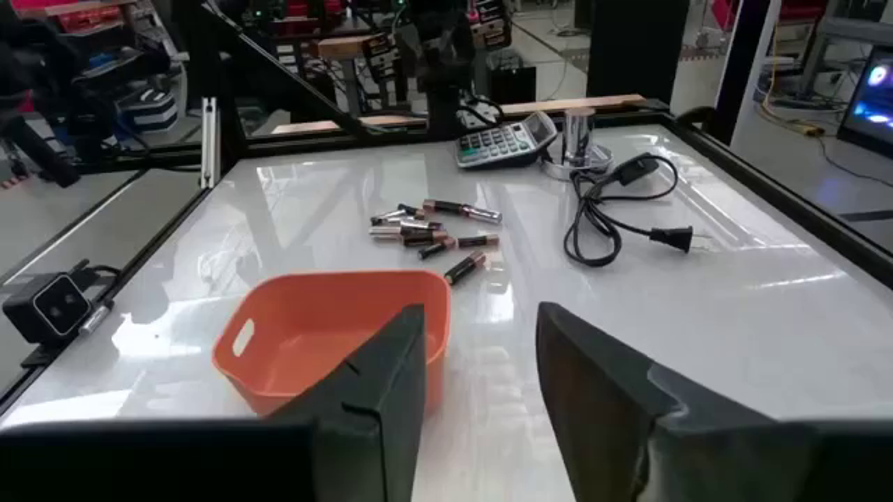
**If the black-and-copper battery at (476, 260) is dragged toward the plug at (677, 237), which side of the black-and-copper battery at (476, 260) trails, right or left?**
left

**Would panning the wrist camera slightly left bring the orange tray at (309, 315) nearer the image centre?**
yes

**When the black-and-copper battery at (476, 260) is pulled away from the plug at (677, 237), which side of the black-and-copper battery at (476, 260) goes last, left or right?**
right

